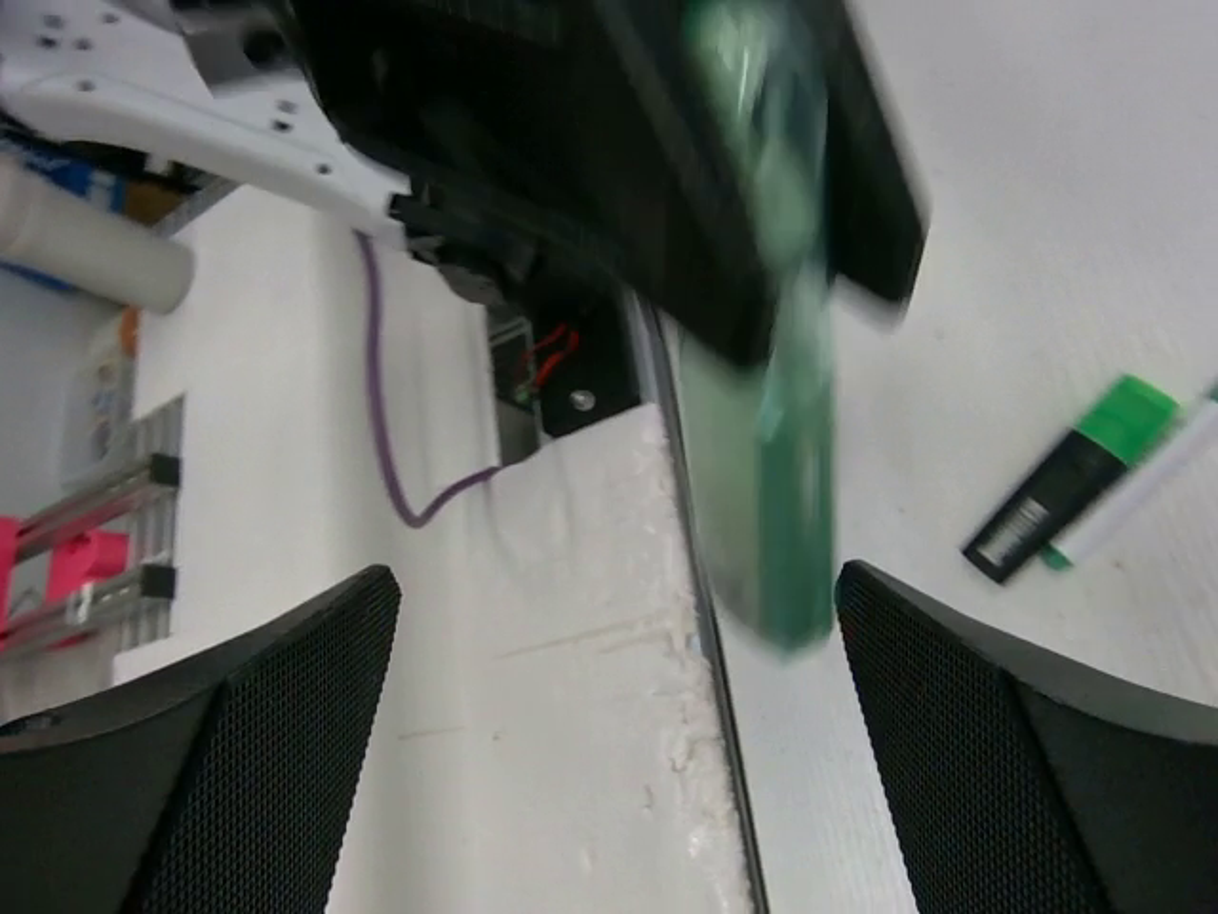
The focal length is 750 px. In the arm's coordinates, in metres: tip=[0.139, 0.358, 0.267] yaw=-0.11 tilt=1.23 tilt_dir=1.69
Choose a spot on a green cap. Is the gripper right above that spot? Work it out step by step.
Green cap: at (1131, 417)
Where the gripper would land: (905, 634)
Gap right in the picture: about 0.105 m
Gap up in the picture: about 0.085 m
Picture right, in the arm's axes = (cos(yaw), sin(yaw)) = (cos(-0.11), sin(-0.11)) = (0.994, -0.110)
Picture up, in the arm's axes = (-sin(yaw), cos(yaw)) = (0.110, 0.994)
Move = gap right * picture right + gap up * picture up = 0.105 * (0.994, -0.110) + 0.085 * (0.110, 0.994) = (0.114, 0.073) m
New position = tip + move = (0.139, 0.358) + (0.114, 0.073) = (0.253, 0.431) m
Length of the move = sqrt(0.114^2 + 0.073^2) = 0.135 m
Lined up (within 0.02 m)? 0.135 >= 0.02, so no
